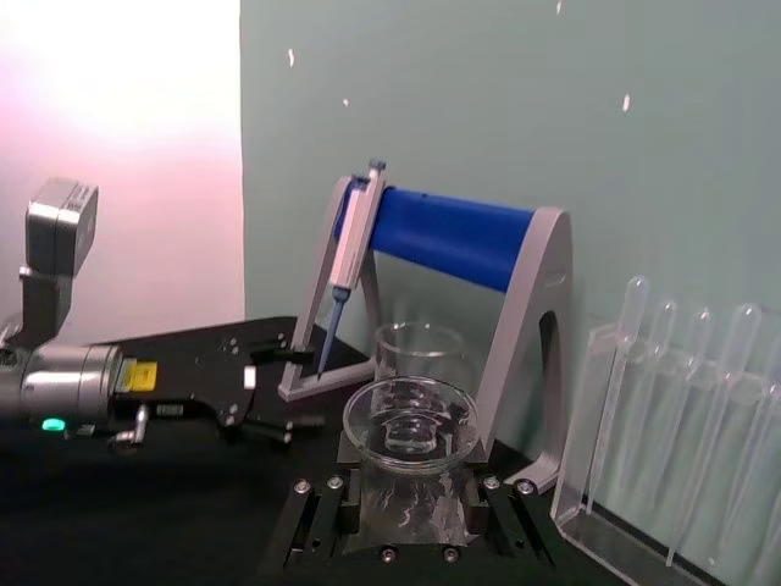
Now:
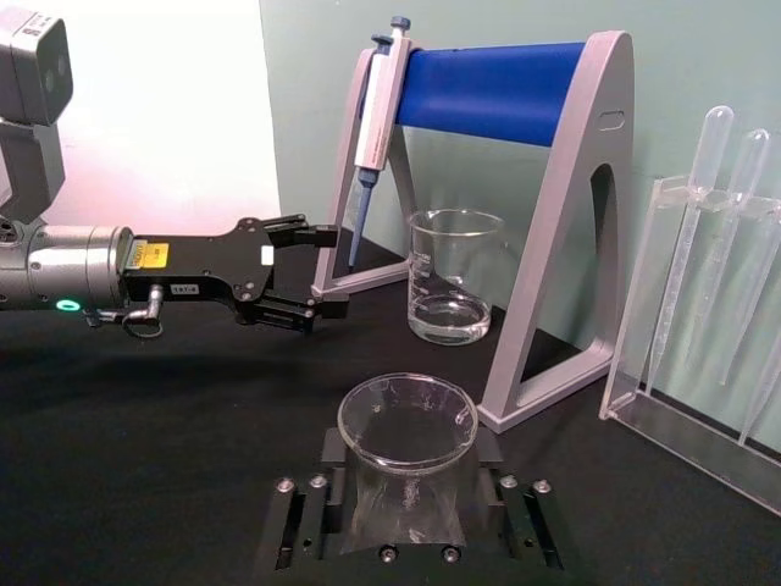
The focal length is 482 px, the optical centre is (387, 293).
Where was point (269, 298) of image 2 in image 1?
[250, 421]
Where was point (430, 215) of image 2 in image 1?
[395, 327]
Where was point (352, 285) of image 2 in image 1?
[318, 386]
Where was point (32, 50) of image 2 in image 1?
[75, 222]
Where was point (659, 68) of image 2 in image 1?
[592, 229]
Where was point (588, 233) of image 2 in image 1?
[536, 356]
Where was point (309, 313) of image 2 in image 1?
[287, 437]
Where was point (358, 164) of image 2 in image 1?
[332, 281]
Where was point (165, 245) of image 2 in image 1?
[153, 366]
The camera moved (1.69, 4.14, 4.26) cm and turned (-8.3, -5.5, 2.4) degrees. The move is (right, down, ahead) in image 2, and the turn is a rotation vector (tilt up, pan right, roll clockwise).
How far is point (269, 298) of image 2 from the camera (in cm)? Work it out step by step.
Same point in image 1: (250, 421)
Lens distortion: small
Corrected for the turn = (250, 421) rotated by (8.3, 5.5, -2.4) degrees = (306, 351)
Disparity in y = 351 - 298 = 53 px
Pixels from centre = 351 - 293 = 58 px
Depth = (focal length × move down - pixels from centre × move ahead) / disparity = (482 × 4.14 - 58 × 4.26) / 53 = (1995.48 - 247.08) / 53 = 1748.4 / 53 = 33.0 cm
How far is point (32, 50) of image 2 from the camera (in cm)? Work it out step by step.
Same point in image 1: (75, 222)
Lens distortion: small
Corrected for the turn = (75, 222) rotated by (8.3, 5.5, -2.4) degrees = (125, 167)
Disparity in y = 167 - 50 = 117 px
Pixels from centre = 167 - 293 = -126 px
Depth = (focal length × move down - pixels from centre × move ahead) / disparity = (482 × 4.14 - (-126) × 4.26) / 117 = (1995.48 - (-536.76)) / 117 = 2532.24 / 117 = 21.6 cm
